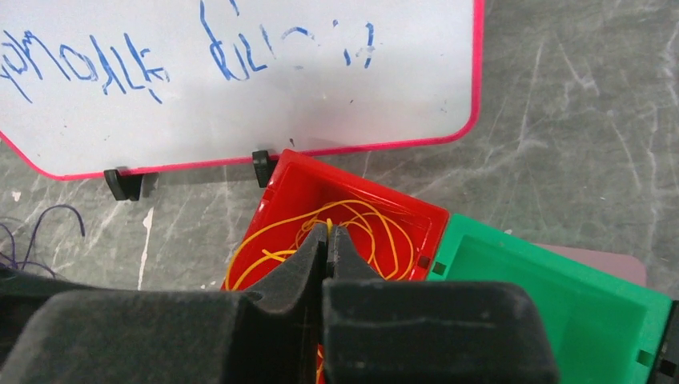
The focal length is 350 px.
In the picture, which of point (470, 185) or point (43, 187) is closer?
point (470, 185)

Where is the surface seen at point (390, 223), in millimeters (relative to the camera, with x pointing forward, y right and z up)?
(292, 37, -28)

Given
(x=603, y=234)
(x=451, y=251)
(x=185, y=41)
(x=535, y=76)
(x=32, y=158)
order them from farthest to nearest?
(x=32, y=158)
(x=535, y=76)
(x=603, y=234)
(x=185, y=41)
(x=451, y=251)

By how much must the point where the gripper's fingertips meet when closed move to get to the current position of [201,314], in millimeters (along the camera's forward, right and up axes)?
(-118, -7, 7)

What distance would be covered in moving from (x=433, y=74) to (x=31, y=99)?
1.064 feet

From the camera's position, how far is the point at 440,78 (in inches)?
9.10

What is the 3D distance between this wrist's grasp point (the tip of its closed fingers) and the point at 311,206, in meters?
0.151

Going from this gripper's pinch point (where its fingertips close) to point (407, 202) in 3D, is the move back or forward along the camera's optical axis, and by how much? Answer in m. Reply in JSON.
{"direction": "forward", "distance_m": 0.071}

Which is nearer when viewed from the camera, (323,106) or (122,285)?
(323,106)

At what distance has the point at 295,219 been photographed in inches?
10.85

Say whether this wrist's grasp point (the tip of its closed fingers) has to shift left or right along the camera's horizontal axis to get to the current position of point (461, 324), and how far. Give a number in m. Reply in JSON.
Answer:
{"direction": "right", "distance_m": 0.016}

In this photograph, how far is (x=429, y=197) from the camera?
11.64 inches

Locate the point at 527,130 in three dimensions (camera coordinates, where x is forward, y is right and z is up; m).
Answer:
(0.289, 0.152, 0.051)

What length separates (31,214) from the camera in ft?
1.244

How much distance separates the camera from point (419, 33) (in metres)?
0.214

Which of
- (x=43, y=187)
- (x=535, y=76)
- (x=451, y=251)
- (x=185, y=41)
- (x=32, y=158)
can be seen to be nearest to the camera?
(x=451, y=251)

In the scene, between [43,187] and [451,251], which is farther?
[43,187]

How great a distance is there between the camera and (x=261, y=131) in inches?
10.93

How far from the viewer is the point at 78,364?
2.9 centimetres

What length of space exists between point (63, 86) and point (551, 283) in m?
0.409

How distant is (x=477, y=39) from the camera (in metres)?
0.212

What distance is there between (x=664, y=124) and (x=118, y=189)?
0.467m

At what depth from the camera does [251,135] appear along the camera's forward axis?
281mm

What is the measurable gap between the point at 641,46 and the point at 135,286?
0.500m

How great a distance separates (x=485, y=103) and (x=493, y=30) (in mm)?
70

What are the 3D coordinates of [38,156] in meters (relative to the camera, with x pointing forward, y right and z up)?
(0.330, -0.296, 0.033)

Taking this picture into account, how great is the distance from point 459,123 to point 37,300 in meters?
0.257
